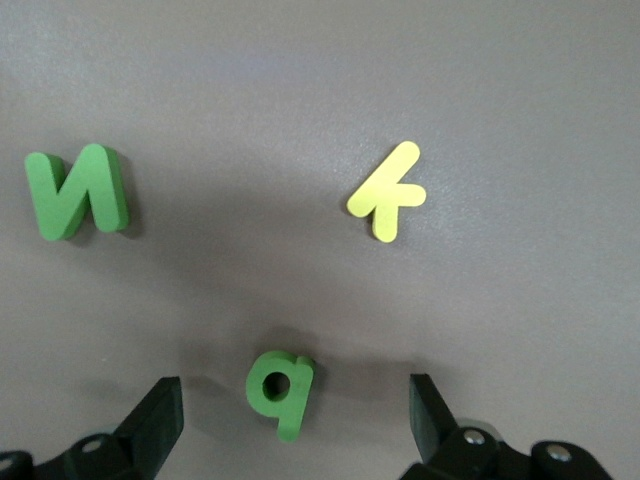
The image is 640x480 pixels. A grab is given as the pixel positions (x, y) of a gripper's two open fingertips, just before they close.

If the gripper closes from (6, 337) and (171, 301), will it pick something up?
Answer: No

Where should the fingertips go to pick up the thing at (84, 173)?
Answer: [[11, 203], [151, 181]]

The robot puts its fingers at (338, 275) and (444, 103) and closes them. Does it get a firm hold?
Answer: Yes

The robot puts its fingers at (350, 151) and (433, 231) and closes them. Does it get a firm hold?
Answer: Yes

